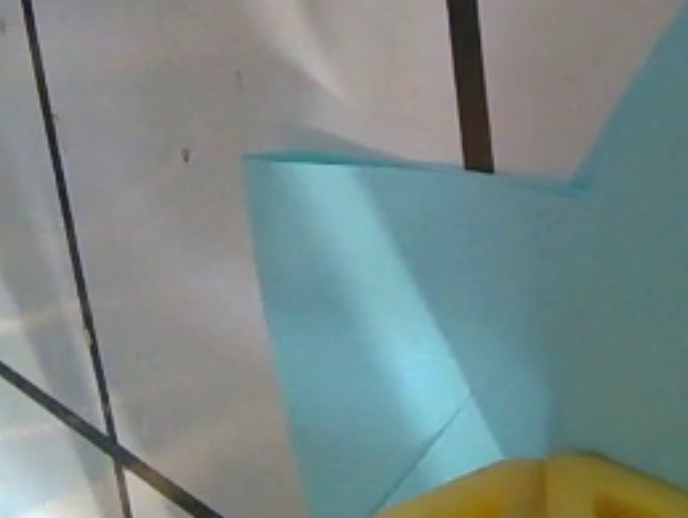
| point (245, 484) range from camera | 15.1cm |
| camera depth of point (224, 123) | 12.7cm |
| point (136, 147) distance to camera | 14.9cm |
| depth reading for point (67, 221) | 17.9cm |
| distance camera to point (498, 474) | 8.7cm |
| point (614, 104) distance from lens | 7.7cm |
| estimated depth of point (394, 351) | 10.9cm |
